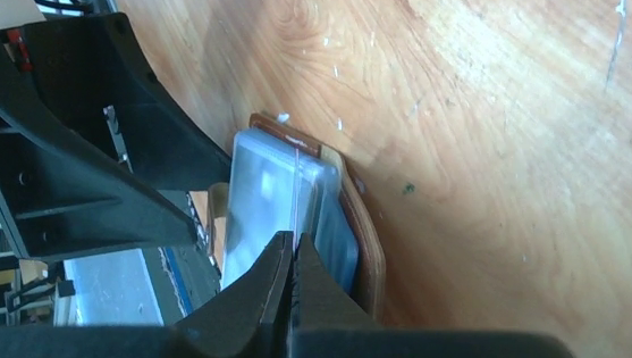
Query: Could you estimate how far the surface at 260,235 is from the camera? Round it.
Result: Around 21 centimeters.
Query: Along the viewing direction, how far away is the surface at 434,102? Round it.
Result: I'd estimate 15 centimeters.
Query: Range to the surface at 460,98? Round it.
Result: Maybe 15 centimeters.
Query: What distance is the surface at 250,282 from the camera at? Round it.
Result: It's 10 centimeters away.
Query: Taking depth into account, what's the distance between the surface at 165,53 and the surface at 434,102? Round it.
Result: It comes to 27 centimeters.
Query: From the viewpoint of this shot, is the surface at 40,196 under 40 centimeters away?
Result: Yep.
